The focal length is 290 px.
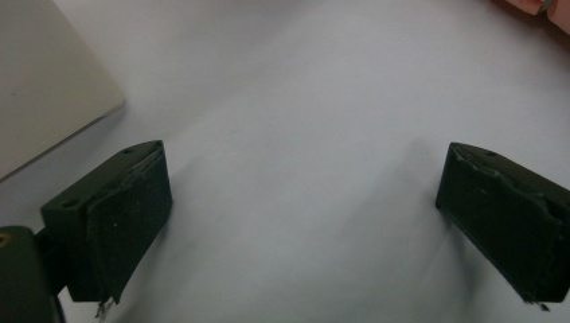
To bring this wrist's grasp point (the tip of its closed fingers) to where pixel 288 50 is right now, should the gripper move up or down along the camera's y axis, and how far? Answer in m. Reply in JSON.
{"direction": "up", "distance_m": 0.050}

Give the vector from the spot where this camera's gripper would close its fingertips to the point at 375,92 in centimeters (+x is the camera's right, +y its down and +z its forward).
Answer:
(2.7, -3.0, 0.7)

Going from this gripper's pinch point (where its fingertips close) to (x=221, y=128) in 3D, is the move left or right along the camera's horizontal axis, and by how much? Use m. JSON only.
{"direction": "left", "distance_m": 0.034}

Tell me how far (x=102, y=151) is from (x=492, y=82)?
15.7 centimetres

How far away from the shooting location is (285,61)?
0.404 feet

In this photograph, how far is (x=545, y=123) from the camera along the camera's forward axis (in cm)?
11.5

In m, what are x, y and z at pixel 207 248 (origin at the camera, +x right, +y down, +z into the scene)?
(-0.025, 0.027, 0.092)

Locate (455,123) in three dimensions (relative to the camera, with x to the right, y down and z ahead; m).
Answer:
(0.067, -0.015, 0.114)

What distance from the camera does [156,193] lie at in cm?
8.0

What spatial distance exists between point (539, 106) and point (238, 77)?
12.4cm

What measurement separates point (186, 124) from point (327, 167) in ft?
0.180

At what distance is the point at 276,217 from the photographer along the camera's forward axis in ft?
0.317

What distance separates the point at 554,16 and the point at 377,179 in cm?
11.8

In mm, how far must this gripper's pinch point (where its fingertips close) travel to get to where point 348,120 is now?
23

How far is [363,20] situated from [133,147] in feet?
0.370

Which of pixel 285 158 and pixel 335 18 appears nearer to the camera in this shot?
pixel 285 158

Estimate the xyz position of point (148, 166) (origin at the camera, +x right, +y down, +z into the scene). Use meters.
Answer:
(-0.036, 0.001, 0.076)

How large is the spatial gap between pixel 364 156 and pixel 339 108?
22 millimetres

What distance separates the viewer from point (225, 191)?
0.100 metres

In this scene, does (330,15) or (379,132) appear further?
(330,15)

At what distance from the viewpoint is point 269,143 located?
0.107m

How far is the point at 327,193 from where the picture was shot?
101 mm

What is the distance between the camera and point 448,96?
119 millimetres

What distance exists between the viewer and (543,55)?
0.130 m

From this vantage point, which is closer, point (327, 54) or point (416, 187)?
point (416, 187)
